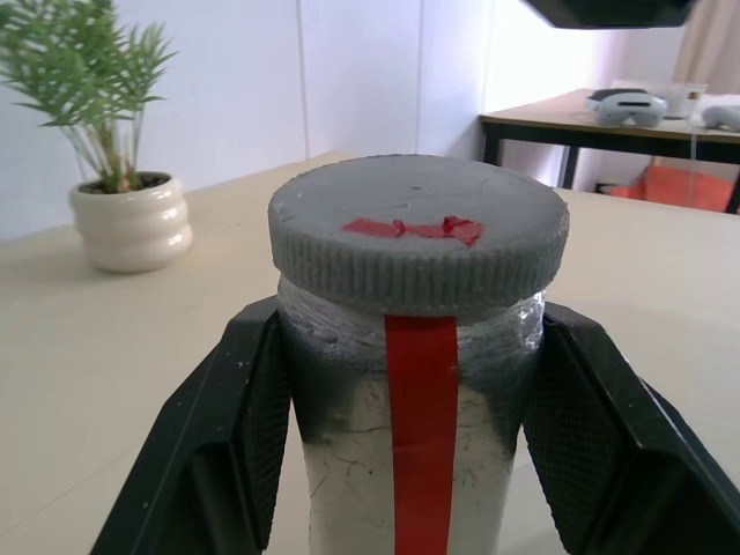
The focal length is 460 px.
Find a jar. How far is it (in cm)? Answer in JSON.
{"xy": [406, 463], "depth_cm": 7.2}
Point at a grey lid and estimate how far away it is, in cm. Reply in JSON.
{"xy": [419, 231], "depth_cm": 6.4}
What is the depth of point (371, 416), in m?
0.069
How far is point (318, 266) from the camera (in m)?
0.063
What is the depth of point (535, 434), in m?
0.083
